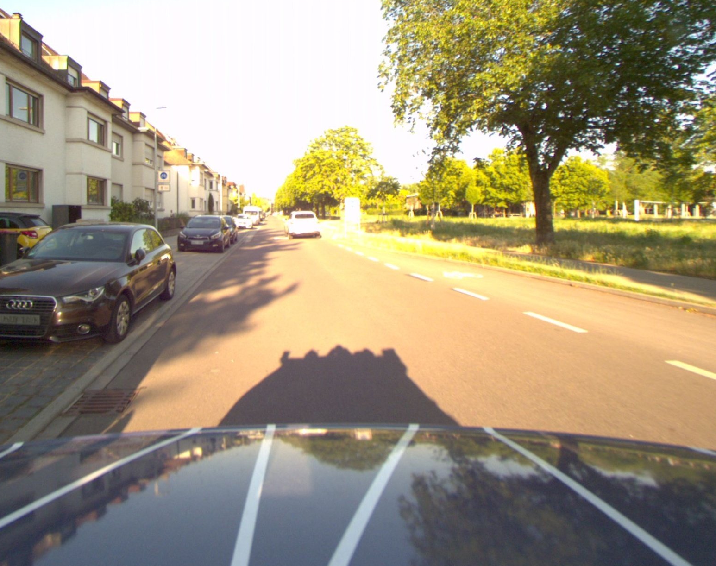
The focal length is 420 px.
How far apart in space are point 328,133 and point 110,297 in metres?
49.7

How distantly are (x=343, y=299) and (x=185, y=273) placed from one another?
4943 millimetres

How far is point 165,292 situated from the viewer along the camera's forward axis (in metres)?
6.88

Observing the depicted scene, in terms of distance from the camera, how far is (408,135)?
14.2 m

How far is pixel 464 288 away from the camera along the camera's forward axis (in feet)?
31.6

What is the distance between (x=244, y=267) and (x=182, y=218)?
1924cm

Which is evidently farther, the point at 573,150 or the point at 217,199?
the point at 217,199

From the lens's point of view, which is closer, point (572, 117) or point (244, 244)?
point (572, 117)

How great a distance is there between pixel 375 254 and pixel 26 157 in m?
13.7

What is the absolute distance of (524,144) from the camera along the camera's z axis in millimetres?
14767

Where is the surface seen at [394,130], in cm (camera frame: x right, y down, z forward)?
(112, -494, 1363)

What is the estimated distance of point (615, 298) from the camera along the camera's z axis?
8320mm

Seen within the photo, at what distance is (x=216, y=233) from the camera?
1562 cm

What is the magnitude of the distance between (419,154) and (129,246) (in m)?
21.2

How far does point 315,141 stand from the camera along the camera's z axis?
50.3m

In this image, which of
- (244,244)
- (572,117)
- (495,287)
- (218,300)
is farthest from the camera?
(244,244)

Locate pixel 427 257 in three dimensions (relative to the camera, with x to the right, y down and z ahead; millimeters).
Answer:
(2071, -874, 14312)

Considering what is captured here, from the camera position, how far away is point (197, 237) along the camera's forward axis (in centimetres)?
1487

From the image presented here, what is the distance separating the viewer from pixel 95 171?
57.3 feet

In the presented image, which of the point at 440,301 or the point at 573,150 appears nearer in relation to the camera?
the point at 440,301

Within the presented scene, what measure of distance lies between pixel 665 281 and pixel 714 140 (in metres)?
30.0

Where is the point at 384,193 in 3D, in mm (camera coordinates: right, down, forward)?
(1962, -7359, 35059)

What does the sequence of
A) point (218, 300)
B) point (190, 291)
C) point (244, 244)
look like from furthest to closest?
point (244, 244)
point (190, 291)
point (218, 300)
